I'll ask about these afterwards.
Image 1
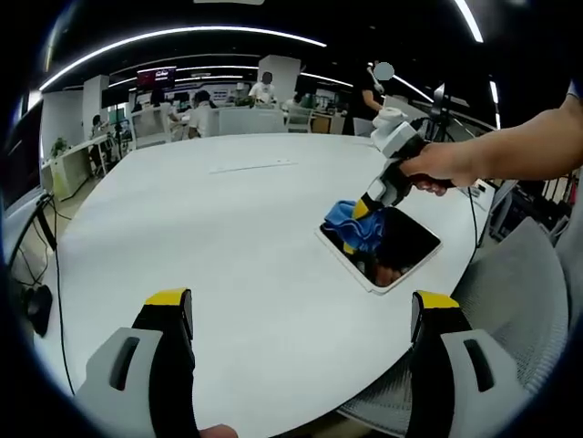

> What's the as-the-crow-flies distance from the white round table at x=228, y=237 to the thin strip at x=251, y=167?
14.5 inches
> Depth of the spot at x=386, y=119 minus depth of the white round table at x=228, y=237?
-2.7 inches
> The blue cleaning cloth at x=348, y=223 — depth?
12.6 inches
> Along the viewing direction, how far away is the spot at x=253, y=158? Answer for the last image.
27.0 inches
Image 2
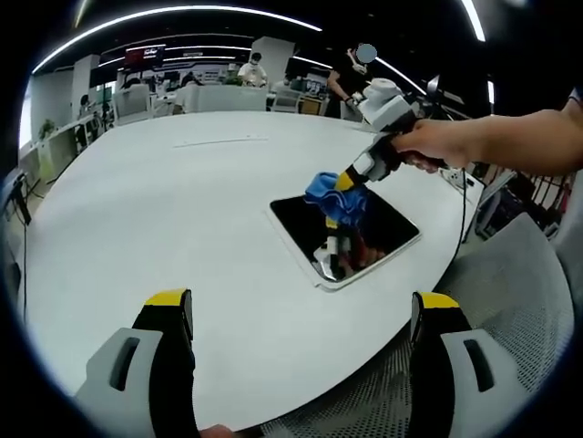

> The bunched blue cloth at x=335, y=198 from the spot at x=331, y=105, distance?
64.2 inches
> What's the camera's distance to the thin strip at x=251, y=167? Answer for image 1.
24.5 inches
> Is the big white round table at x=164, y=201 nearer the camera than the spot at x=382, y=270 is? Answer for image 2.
no
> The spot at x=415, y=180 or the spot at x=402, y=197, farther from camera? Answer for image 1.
the spot at x=402, y=197
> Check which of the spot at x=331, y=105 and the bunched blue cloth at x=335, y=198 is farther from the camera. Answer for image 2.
the spot at x=331, y=105
